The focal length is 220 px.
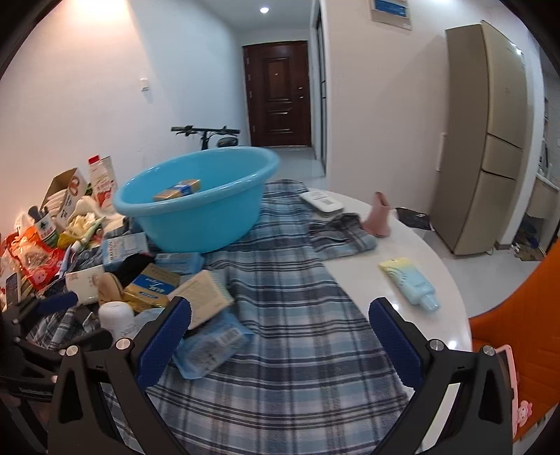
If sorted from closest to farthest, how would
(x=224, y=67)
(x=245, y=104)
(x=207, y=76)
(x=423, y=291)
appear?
(x=423, y=291), (x=207, y=76), (x=224, y=67), (x=245, y=104)

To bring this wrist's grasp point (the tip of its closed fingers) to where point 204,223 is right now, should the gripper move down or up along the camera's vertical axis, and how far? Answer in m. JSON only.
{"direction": "up", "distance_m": 0.054}

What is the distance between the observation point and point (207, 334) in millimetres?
189

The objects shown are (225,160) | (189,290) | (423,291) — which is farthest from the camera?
(225,160)

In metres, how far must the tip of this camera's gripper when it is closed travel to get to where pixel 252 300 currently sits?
0.136

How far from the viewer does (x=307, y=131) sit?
143.37 inches

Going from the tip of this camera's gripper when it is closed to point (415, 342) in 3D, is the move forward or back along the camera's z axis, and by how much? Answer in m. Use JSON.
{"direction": "back", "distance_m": 0.063}

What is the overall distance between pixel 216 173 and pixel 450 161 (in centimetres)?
164.7

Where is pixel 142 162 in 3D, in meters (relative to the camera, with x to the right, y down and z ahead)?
(-0.916, -0.491, 1.164)

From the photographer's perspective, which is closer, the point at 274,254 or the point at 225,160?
the point at 274,254

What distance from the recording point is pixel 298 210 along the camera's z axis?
42.4 centimetres

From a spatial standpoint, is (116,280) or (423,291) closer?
(116,280)

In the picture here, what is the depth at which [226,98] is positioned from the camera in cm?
246.8

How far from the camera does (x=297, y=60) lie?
2830 millimetres

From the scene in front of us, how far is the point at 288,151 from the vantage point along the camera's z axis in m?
3.616

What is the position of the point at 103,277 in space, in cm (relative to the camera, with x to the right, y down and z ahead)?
(-22.6, 5.2, 20.3)

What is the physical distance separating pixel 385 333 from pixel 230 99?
10.866ft

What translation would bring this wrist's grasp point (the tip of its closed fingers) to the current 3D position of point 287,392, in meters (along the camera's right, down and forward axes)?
(0.006, 0.109, 0.033)

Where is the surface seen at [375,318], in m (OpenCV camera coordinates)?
(0.051, 0.044, 0.101)

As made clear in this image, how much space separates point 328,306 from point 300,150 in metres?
3.806

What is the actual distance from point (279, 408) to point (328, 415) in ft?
0.149

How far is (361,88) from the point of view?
112.4 centimetres

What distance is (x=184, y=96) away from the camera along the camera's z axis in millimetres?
1500

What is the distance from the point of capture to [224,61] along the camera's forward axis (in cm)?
216.8

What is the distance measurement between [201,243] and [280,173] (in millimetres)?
2539

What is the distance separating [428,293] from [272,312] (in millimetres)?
199
